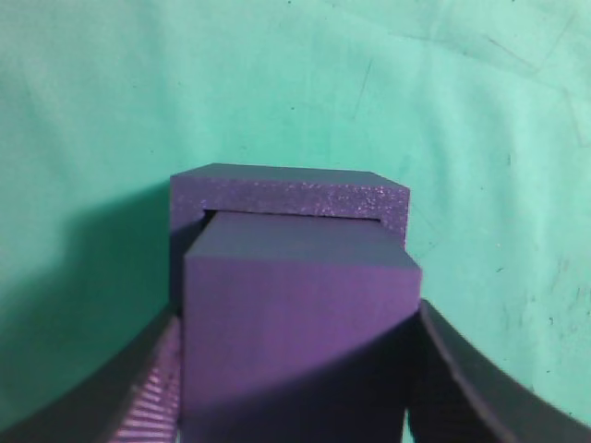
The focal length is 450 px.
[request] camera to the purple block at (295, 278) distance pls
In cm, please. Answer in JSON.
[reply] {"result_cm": 10.1}
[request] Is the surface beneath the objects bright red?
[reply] No, it is green.
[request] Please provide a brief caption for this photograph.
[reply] Gripper view above a green surface
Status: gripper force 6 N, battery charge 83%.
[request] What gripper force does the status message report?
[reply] 6 N
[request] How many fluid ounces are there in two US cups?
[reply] 16 US fluid ounces
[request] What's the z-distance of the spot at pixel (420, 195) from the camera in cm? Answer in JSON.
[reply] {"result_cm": 24.3}
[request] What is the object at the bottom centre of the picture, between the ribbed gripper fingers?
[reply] It is a dark purple block with flat faces.
